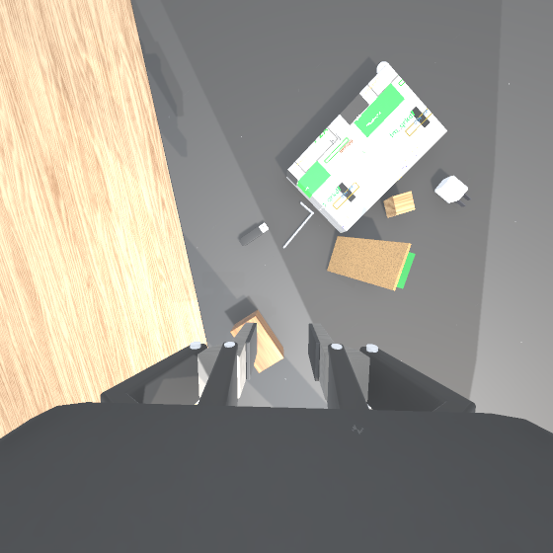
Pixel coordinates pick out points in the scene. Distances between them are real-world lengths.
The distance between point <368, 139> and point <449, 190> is 15 cm.
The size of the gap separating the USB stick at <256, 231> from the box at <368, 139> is 8 cm.
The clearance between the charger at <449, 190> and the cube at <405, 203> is 5 cm.
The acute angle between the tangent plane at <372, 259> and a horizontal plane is 56°.
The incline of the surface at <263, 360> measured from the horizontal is 0°.
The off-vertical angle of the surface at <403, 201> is 90°.
